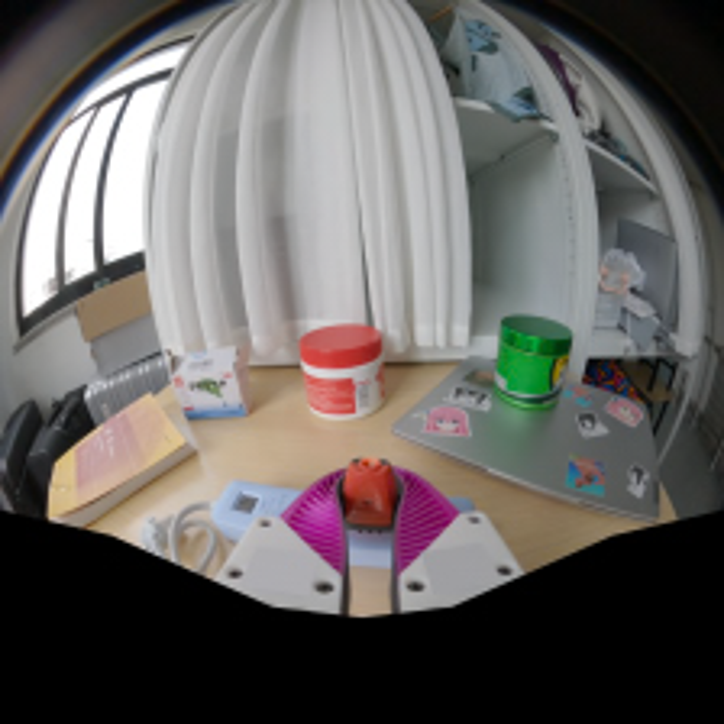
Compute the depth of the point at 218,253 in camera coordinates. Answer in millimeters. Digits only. 345
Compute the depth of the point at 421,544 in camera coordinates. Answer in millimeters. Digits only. 78
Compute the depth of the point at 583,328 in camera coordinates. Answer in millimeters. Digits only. 383
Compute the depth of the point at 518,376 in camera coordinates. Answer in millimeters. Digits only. 273
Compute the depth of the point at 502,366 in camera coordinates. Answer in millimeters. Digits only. 294
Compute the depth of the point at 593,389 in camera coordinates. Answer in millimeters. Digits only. 288
